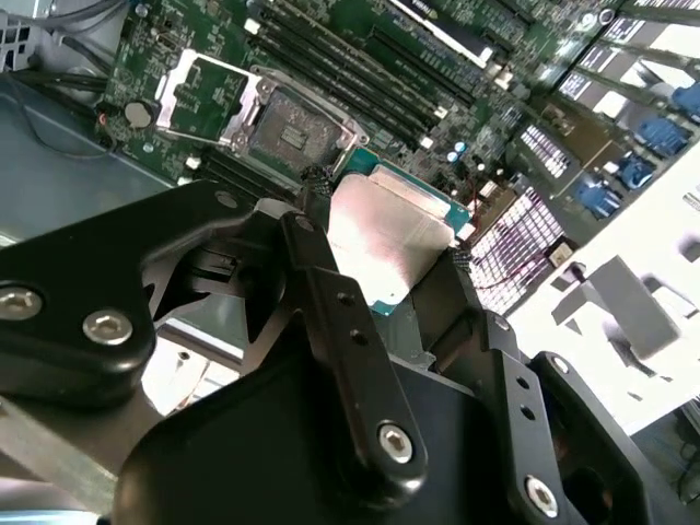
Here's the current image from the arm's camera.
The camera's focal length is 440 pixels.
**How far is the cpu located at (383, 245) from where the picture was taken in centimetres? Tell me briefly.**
Looks like 14.6 cm.

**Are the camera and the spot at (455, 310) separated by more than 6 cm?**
yes

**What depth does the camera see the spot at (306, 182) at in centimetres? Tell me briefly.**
The camera is 13.7 cm from the spot at (306, 182).

